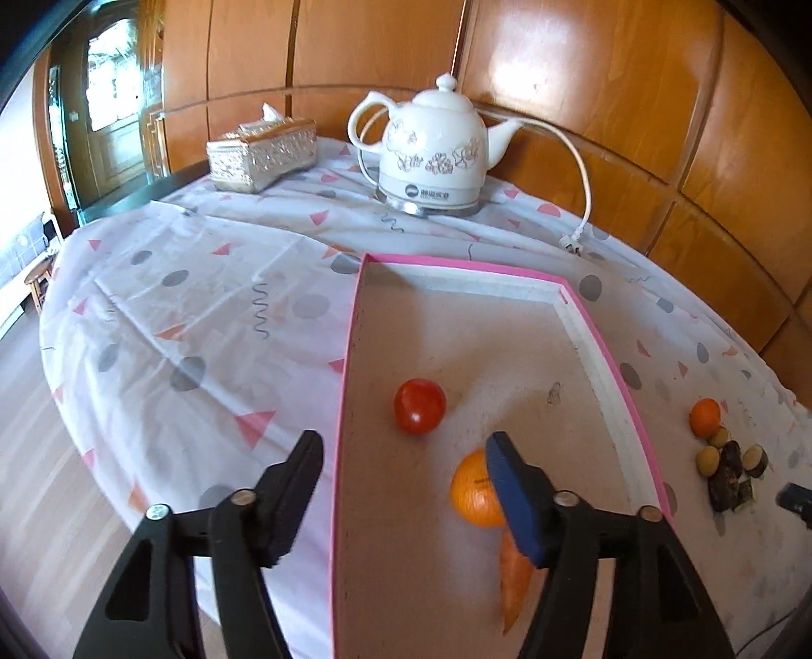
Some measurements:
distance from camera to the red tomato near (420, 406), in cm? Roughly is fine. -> about 16 cm
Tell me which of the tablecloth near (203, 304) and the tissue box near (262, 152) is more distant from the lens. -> the tissue box
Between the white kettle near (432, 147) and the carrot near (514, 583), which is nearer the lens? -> the carrot
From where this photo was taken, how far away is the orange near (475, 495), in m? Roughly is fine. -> about 0.13 m
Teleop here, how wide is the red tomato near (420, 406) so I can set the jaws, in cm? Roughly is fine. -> about 3 cm
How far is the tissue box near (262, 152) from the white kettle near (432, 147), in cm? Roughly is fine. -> about 26 cm
